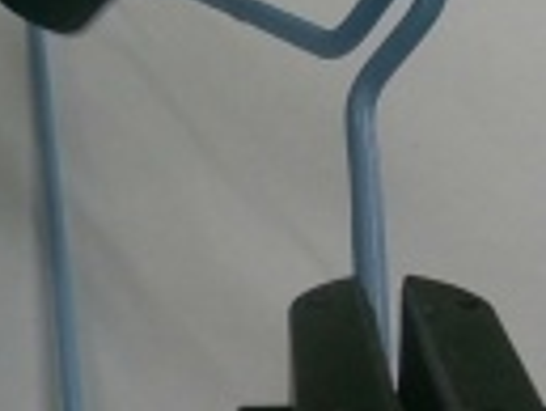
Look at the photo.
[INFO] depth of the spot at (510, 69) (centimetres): 37.3
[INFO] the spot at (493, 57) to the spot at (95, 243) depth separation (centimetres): 13.4
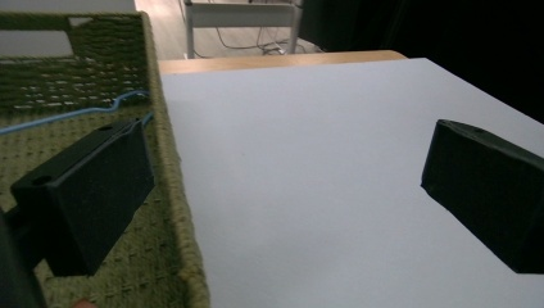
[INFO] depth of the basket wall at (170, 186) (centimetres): 13.2
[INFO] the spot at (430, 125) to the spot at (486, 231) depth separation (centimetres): 38.1
